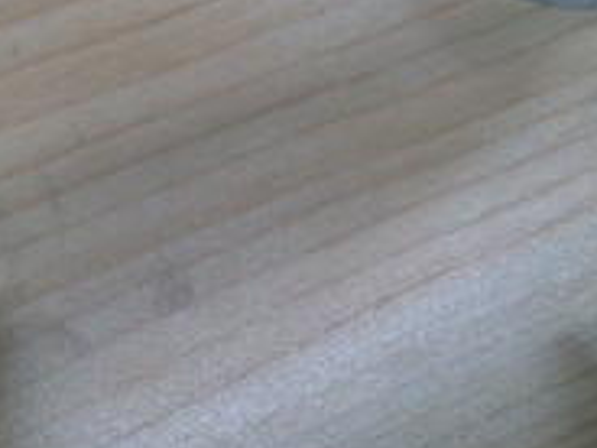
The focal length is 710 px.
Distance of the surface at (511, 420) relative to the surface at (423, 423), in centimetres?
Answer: 1.2 centimetres
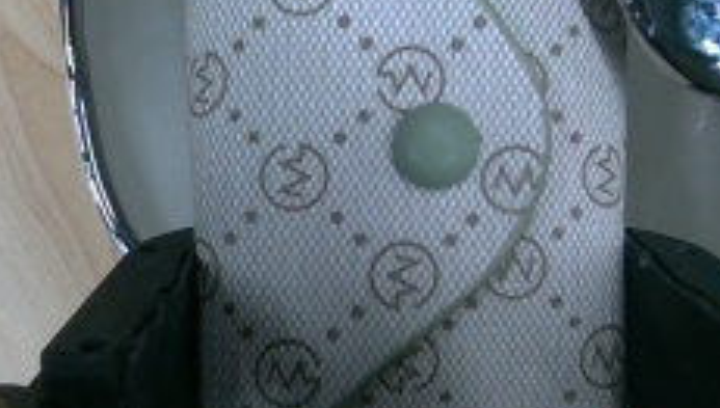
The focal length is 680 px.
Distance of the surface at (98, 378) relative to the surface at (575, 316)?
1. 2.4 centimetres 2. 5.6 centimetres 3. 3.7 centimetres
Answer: 2. 5.6 centimetres
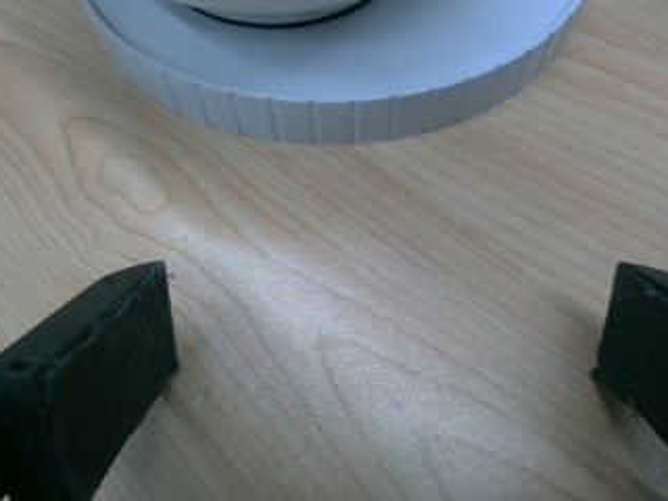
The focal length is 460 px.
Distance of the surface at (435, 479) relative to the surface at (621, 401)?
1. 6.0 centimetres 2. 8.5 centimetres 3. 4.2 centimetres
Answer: 3. 4.2 centimetres
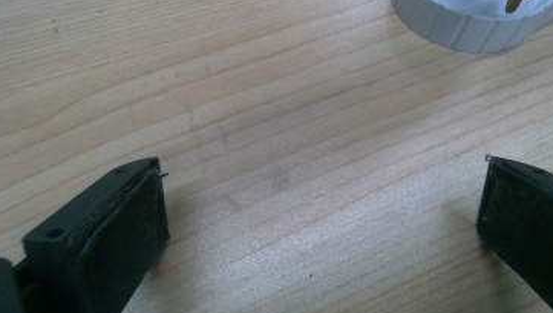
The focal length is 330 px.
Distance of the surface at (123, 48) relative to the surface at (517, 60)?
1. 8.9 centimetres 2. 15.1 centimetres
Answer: 2. 15.1 centimetres
